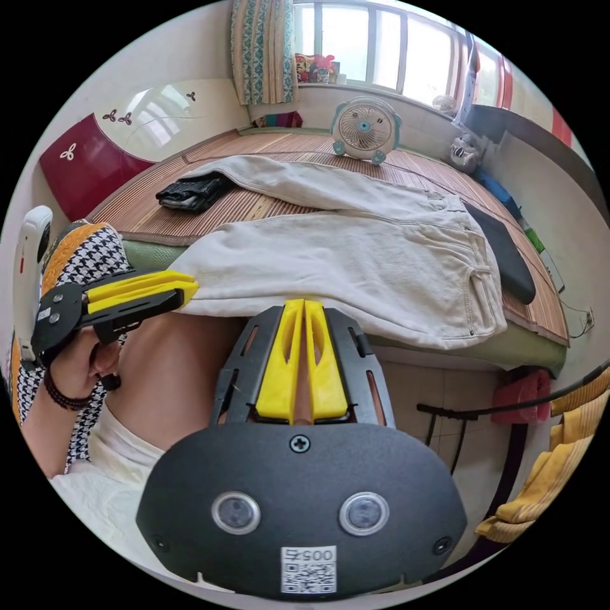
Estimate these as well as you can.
depth separation pixel (332,190) to pixel (372,165): 222 millimetres
pixel (421,337) range from camera: 277 millimetres
pixel (438,236) camera range: 344 millimetres
